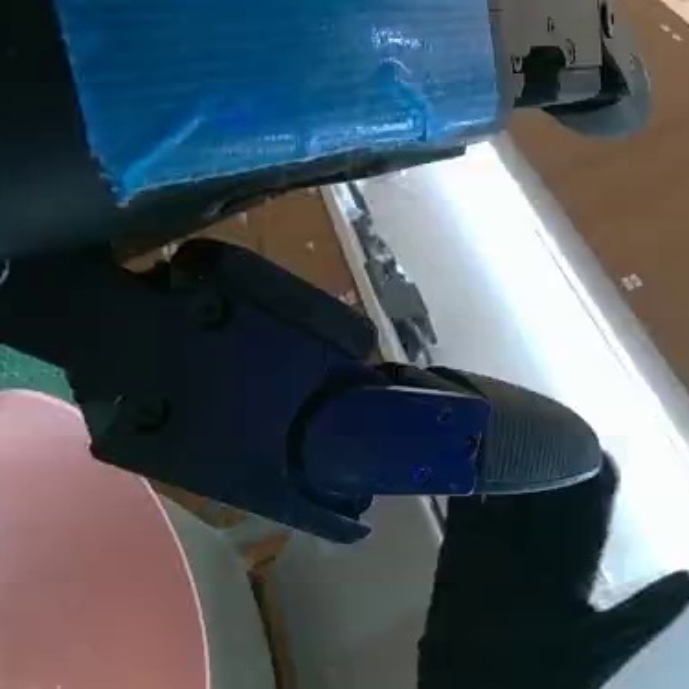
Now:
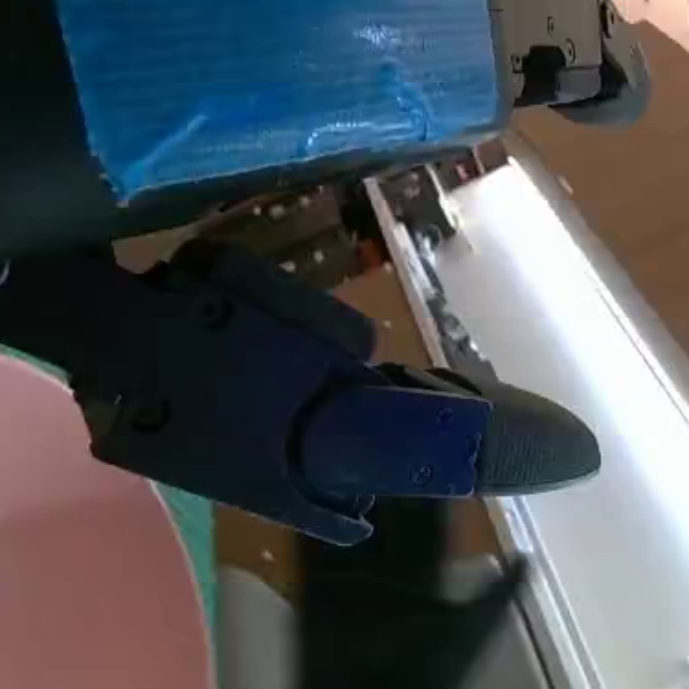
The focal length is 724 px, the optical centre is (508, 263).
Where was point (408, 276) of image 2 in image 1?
[333, 198]
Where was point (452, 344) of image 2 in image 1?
[378, 267]
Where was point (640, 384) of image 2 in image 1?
[564, 308]
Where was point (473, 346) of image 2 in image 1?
[399, 268]
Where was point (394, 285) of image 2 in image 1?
[318, 208]
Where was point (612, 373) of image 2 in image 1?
[537, 297]
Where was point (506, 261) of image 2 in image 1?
[433, 183]
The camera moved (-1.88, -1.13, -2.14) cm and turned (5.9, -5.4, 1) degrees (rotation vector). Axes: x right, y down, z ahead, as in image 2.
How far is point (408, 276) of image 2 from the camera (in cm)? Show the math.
Match in image 1: (333, 198)
Lens distortion: small
Without the rotation = (333, 198) rotated by (-5.9, 5.4, -1) degrees = (404, 276)
Parallax in x = 404 - 408 = -4 px, too small to triangulate
Estimated depth ≈ 269.6 cm
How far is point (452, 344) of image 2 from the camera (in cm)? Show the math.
Match in image 1: (378, 267)
Lens distortion: small
Without the rotation = (378, 267) rotated by (-5.9, 5.4, -1) degrees = (448, 343)
Parallax in x = 448 - 452 = -4 px, too small to triangulate
Estimated depth ≈ 266.9 cm
